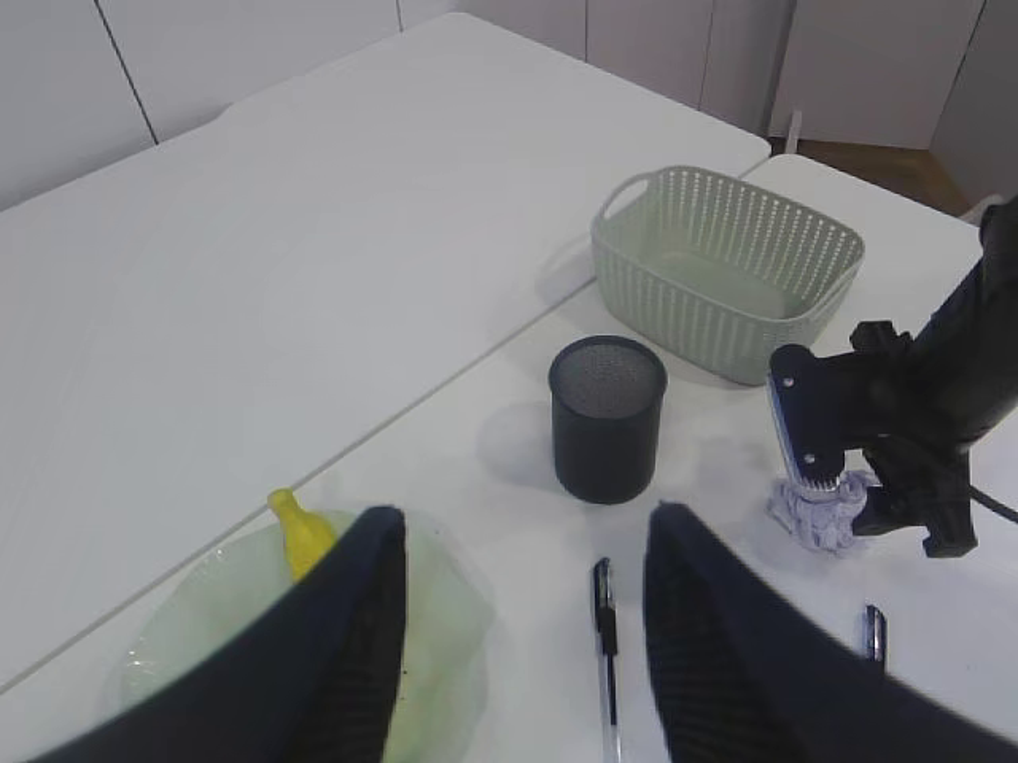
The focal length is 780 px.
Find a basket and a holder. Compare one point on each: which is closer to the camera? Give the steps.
Basket: pixel (730, 271), depth ≈ 75.7 cm
Holder: pixel (605, 418), depth ≈ 52.3 cm
Compare the depths: 52.3 < 75.7
Closer to the camera: holder
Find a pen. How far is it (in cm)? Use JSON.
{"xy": [605, 636], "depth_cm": 51.9}
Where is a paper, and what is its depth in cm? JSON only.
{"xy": [810, 507], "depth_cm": 54.6}
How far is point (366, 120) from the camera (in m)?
1.009
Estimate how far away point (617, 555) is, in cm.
56.6
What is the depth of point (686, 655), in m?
0.096
